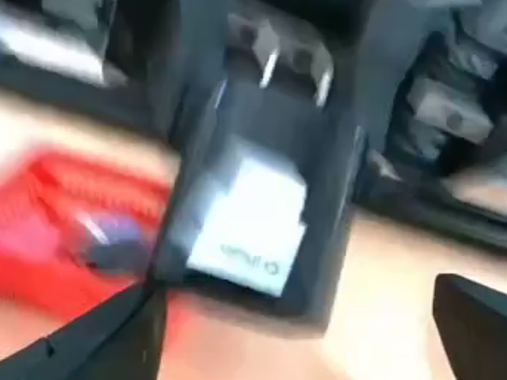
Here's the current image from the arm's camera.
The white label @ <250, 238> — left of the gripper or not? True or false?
true

